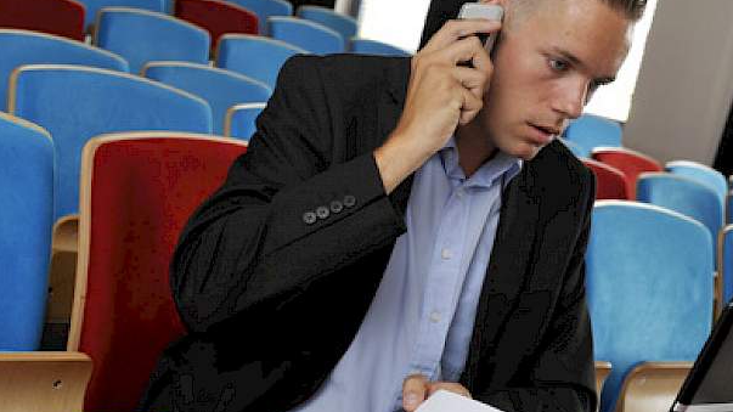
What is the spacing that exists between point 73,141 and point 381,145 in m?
1.57

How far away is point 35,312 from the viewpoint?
223 cm

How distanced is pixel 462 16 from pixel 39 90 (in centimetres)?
164

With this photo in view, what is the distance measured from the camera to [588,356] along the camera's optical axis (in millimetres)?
2243

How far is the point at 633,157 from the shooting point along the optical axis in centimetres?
648

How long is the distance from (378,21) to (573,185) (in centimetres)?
1118

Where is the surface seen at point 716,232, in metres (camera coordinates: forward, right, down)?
(5.11, 1.39, 0.11)

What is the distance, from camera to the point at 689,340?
3439mm

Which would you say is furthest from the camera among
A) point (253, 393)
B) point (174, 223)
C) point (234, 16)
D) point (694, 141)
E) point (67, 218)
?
point (694, 141)

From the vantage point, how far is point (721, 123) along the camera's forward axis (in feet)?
31.8

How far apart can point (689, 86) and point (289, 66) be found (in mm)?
8227

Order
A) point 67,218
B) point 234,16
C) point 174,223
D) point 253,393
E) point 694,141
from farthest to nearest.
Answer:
point 694,141 > point 234,16 > point 67,218 > point 174,223 > point 253,393

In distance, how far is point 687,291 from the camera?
11.4ft

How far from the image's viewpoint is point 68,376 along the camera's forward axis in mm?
1929

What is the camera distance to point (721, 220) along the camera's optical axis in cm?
519

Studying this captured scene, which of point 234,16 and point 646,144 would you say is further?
point 646,144

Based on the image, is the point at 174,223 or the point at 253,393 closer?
the point at 253,393

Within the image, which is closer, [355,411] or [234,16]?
[355,411]

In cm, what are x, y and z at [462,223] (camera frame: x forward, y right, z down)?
(209, 15, 3)

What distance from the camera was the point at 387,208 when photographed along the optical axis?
5.84 ft

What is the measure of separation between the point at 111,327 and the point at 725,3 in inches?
321

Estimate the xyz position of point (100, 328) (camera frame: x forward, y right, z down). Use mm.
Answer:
(2255, -457, 211)

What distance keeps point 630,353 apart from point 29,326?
5.33 ft
